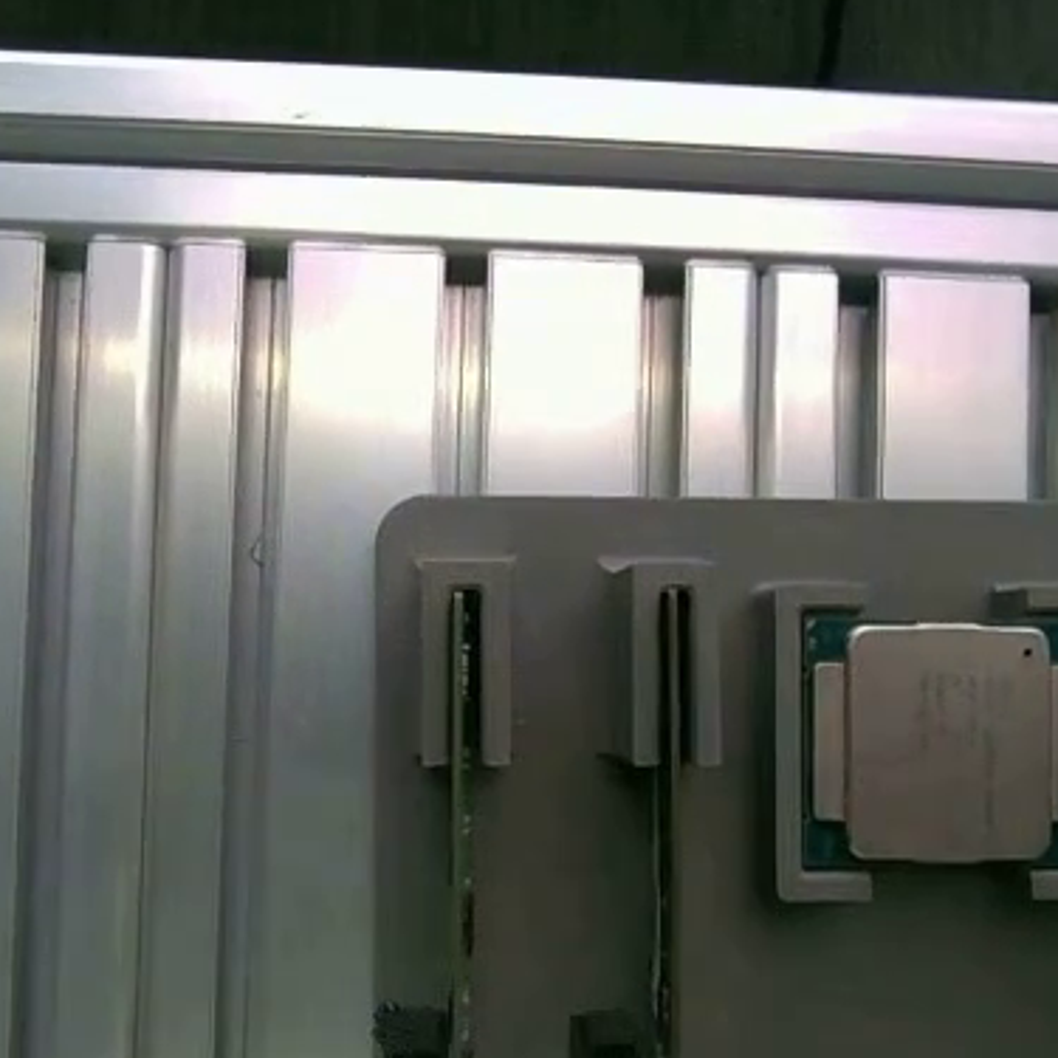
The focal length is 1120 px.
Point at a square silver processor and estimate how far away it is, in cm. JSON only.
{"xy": [949, 701], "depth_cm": 20.0}
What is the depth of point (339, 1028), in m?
0.21
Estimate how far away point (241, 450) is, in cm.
22.3
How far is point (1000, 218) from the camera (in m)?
0.23
